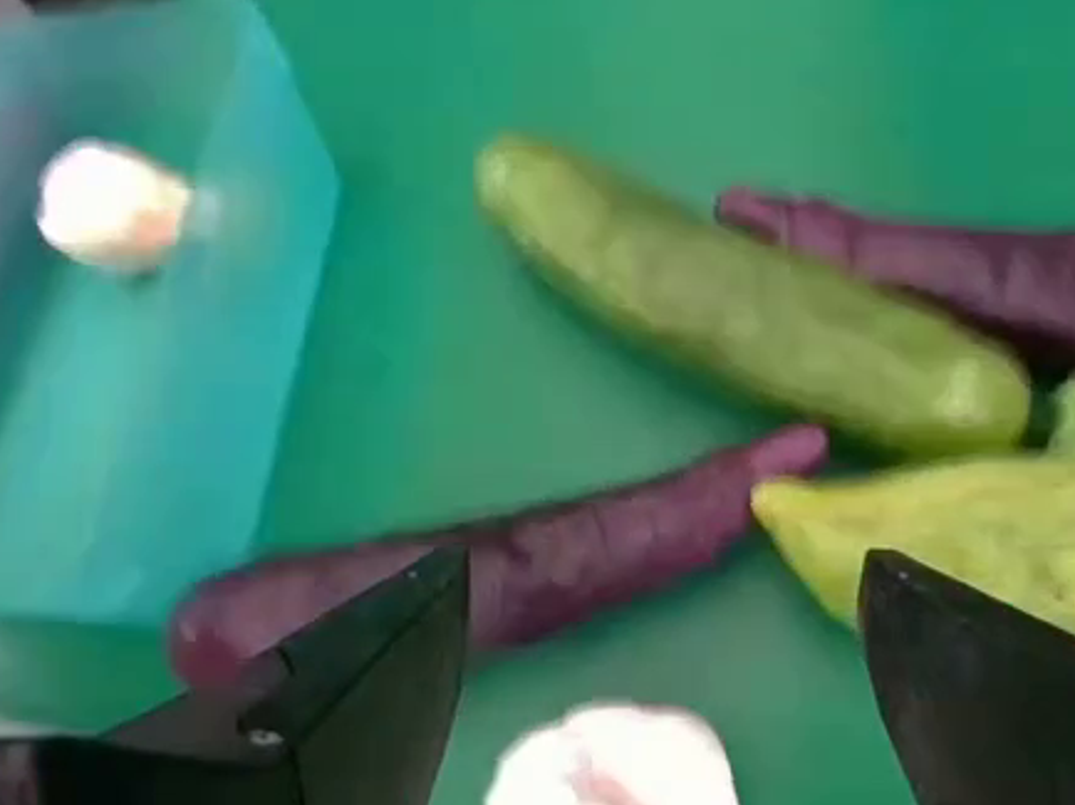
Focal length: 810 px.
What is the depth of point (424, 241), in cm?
26.9
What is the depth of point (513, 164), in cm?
22.6
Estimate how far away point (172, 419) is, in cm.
19.9
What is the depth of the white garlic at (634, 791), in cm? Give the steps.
Physical size ~ 5.2 cm
Edges: (489, 791), (734, 791)
Size in the image = 734 - 489 = 245 px
Distance = focal length * physical size / size in the image = 810 * 5.2 / 245 = 17.2 cm
